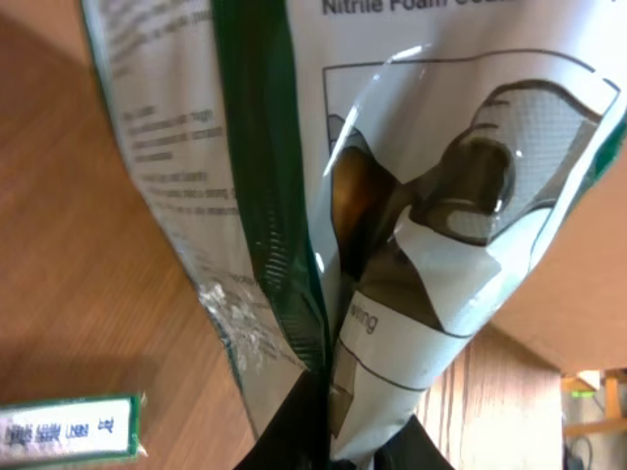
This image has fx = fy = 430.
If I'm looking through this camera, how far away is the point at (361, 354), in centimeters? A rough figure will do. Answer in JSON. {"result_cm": 7}
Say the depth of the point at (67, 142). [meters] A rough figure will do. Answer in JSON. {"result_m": 0.28}
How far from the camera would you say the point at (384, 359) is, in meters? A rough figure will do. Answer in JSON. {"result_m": 0.06}
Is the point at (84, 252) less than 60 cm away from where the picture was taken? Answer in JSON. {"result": true}
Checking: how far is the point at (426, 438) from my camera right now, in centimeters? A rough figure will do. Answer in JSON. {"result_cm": 6}
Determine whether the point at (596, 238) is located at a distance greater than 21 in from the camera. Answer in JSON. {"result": false}
